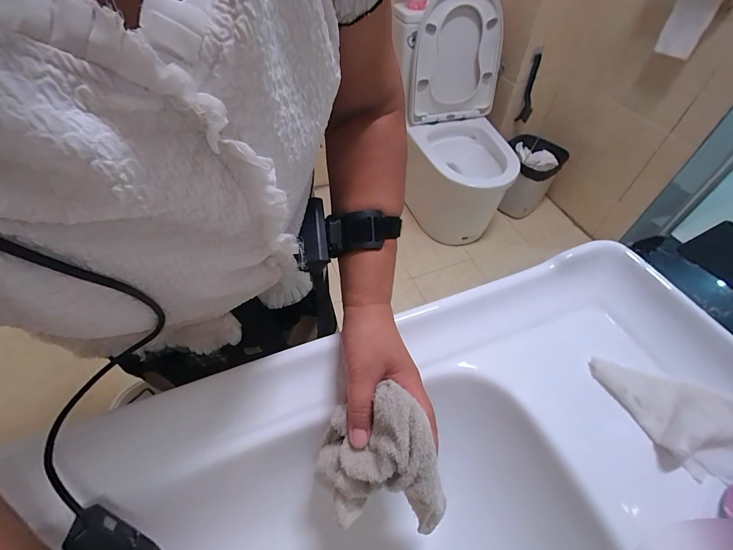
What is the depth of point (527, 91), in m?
1.472
